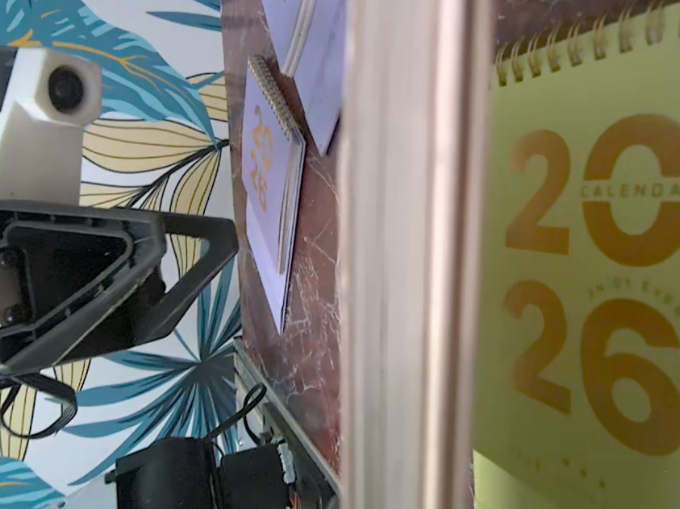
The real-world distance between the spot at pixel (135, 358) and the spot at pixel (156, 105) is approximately 32.7 cm.
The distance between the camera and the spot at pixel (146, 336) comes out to 28.7 cm.
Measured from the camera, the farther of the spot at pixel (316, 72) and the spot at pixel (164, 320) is the spot at pixel (316, 72).
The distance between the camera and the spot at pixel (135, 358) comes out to 79.3 cm.
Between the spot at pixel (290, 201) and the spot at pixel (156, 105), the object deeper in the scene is the spot at pixel (156, 105).
